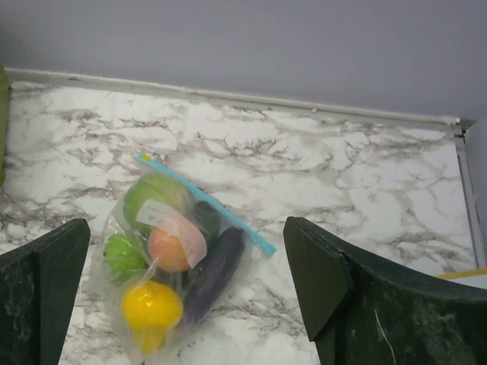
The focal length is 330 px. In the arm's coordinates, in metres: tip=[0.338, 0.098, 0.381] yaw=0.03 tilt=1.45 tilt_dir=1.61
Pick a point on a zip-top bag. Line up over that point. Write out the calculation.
Zip-top bag: pixel (177, 266)
Spot straight below the gripper: (216, 338)
Gap right in the picture ≈ -0.044 m
Gap up in the picture ≈ 0.073 m
Picture right, in the arm's axes = (cos(yaw), sin(yaw)) = (cos(0.03), sin(0.03)) = (1.000, 0.030)
Picture up, in the arm's axes = (-sin(yaw), cos(yaw)) = (-0.030, 1.000)
Move = gap right × picture right + gap up × picture up = -0.044 × (1.000, 0.030) + 0.073 × (-0.030, 1.000) = (-0.046, 0.072) m
Goal = tip + move = (0.338, 0.098) + (-0.046, 0.072) = (0.292, 0.170) m
Distance to move = √((-0.046)² + 0.072²) = 0.085 m
Already lined up (within 0.02 m)? 0.085 ≥ 0.02, so no
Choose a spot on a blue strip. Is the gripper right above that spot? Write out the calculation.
Blue strip: pixel (222, 210)
Spot straight below the gripper: (216, 338)
Gap right in the picture ≈ 0.016 m
Gap up in the picture ≈ 0.177 m
Picture right, in the arm's axes = (cos(yaw), sin(yaw)) = (cos(0.03), sin(0.03)) = (1.000, 0.030)
Picture up, in the arm's axes = (-sin(yaw), cos(yaw)) = (-0.030, 1.000)
Move = gap right × picture right + gap up × picture up = 0.016 × (1.000, 0.030) + 0.177 × (-0.030, 1.000) = (0.011, 0.177) m
Goal = tip + move = (0.338, 0.098) + (0.011, 0.177) = (0.349, 0.275) m
Distance to move = √(0.011² + 0.177²) = 0.177 m
Lined up (within 0.02 m)? 0.177 ≥ 0.02, so no
